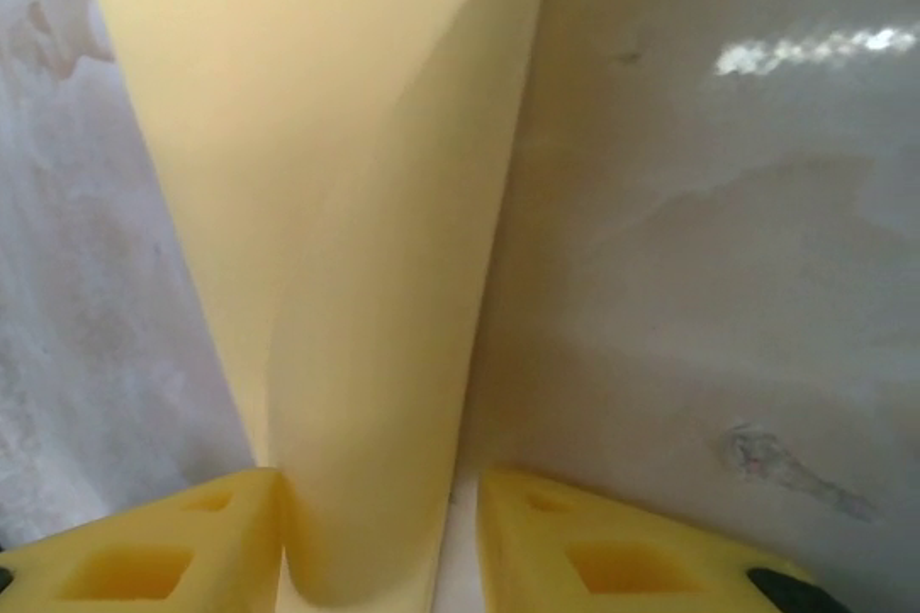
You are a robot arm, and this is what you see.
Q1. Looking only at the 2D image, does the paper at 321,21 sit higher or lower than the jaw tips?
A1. Higher

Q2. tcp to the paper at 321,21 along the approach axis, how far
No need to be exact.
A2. Approx. 2 centimeters

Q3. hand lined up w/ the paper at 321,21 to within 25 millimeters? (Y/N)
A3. N

